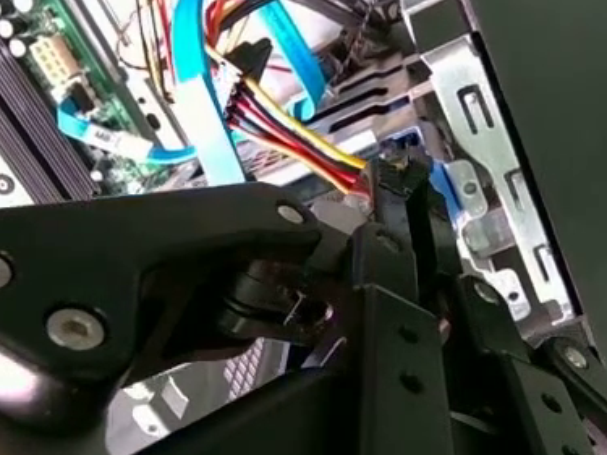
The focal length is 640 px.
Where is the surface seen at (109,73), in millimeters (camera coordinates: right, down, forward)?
(-92, -73, 315)

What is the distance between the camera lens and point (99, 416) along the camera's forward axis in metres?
0.074

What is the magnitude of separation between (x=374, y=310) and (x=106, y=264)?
1.51 inches

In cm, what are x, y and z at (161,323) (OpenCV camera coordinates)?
(-2.2, 1.5, 9.9)

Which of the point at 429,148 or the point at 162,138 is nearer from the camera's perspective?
the point at 429,148

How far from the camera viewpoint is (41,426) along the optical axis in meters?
0.071

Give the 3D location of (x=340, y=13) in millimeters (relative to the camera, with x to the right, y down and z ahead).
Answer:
(14, -78, 237)

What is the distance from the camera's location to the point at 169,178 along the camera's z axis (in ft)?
1.070

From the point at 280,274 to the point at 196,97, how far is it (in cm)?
4.8

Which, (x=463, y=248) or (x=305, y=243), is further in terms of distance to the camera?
(x=463, y=248)

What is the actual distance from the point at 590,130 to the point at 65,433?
124 millimetres

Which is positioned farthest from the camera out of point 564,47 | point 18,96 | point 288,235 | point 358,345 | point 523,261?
point 18,96

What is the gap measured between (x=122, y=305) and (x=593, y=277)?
12.3cm

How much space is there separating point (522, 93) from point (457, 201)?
38 mm

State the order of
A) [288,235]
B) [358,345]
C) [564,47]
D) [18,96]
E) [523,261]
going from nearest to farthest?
[358,345] → [288,235] → [564,47] → [523,261] → [18,96]

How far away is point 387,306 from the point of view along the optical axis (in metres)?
0.097

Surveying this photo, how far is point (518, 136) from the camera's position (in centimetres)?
14.9

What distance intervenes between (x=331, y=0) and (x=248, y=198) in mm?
144

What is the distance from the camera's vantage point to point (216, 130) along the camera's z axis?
0.139 m

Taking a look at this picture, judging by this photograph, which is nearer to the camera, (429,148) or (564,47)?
(564,47)

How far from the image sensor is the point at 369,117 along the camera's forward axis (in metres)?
0.193

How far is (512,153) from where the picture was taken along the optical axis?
151mm

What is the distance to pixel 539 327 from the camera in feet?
0.567
